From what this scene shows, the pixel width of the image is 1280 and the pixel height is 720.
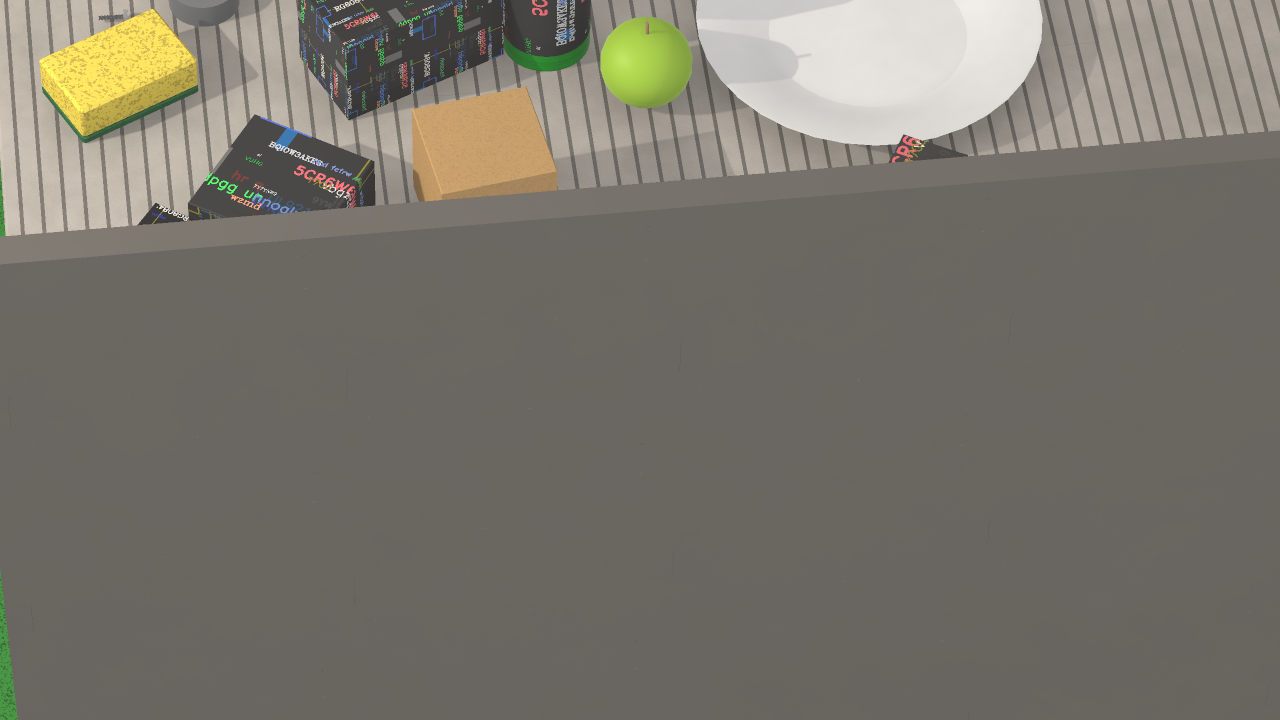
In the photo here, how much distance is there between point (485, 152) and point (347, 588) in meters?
0.497

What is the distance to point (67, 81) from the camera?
3760 mm

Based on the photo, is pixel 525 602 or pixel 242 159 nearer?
pixel 525 602

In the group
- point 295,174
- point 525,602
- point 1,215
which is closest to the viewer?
point 525,602

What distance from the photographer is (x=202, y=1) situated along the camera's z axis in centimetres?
382.9

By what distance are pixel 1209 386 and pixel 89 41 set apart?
940mm

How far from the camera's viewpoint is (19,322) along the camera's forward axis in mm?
3035

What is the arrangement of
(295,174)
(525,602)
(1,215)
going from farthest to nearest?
(1,215)
(295,174)
(525,602)

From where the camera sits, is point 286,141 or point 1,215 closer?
point 286,141

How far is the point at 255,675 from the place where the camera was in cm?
330.8

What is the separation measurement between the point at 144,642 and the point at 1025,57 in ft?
2.828

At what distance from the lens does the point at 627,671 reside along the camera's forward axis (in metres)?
3.352

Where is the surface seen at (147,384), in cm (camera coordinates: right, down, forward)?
(-27.5, 1.4, 308.9)

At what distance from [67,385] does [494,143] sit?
64.9 centimetres

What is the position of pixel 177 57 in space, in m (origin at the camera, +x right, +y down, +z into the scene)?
(-0.316, -0.207, 3.776)

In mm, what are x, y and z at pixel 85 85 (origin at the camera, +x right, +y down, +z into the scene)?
(-377, -187, 3758)

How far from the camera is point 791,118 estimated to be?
3.770 metres

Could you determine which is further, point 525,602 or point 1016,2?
point 1016,2

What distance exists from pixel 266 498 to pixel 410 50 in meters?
0.659

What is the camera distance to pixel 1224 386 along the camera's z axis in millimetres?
3212

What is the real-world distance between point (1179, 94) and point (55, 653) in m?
0.971

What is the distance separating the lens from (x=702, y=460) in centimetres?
320.4

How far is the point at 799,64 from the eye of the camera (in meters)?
3.821
